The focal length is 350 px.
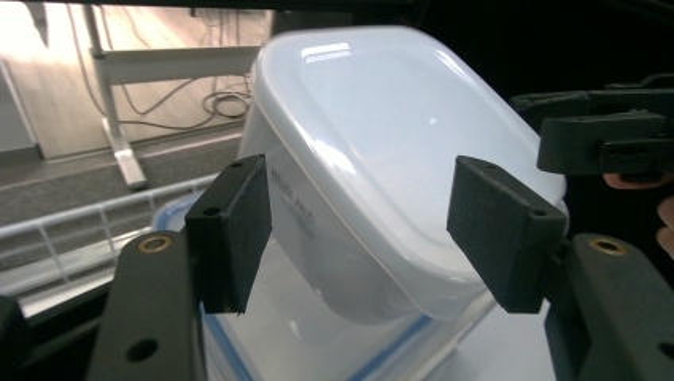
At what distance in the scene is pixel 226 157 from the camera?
165.2 centimetres

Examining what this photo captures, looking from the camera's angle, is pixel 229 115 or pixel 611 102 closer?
pixel 611 102

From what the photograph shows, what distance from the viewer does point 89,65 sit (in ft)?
6.401

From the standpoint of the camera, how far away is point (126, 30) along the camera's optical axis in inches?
68.83

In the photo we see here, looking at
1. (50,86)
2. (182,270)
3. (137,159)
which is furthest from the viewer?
(50,86)

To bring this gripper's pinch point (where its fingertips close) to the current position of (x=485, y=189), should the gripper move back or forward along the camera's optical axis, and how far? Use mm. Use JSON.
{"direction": "back", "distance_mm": 24}

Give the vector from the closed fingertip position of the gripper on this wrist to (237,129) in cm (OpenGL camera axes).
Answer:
(-52.2, 32.3, -168.7)

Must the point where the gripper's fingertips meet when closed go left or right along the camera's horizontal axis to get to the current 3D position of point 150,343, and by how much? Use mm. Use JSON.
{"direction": "left", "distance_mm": 38}

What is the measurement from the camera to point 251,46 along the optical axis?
1.604 metres

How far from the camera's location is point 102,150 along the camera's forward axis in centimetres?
149.5

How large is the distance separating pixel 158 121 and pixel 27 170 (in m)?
0.555

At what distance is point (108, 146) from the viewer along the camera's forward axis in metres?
1.518

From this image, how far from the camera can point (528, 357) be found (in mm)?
452

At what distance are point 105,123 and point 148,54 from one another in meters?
0.429

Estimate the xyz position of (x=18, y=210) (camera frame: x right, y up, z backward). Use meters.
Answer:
(-1.094, -0.071, -1.178)

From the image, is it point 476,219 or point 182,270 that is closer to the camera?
point 182,270

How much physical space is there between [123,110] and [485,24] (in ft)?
5.385

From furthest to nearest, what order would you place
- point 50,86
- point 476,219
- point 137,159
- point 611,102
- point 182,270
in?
1. point 50,86
2. point 137,159
3. point 611,102
4. point 476,219
5. point 182,270

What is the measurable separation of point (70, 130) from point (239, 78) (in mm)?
960

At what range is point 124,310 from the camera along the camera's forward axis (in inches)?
2.15

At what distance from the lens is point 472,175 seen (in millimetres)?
94

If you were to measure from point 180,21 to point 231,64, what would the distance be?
711 mm

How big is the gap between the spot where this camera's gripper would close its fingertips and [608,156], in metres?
0.097

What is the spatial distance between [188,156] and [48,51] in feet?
4.035

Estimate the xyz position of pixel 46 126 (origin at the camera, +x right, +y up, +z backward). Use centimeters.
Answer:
(-128.2, 28.3, -151.6)

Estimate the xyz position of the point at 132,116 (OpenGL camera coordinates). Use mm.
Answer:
(-992, 358, -1673)

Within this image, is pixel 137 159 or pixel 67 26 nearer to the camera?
pixel 137 159
